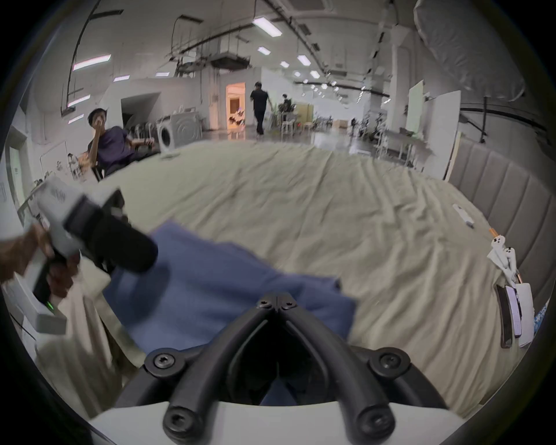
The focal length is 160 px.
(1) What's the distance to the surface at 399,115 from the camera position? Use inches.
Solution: 138.6 in
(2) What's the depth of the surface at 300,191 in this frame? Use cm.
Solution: 39.0 cm
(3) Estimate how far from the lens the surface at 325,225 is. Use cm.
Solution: 28.5 cm
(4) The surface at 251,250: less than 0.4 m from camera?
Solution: Yes
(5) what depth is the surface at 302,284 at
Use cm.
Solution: 17.5 cm
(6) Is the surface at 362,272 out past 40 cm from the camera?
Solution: No
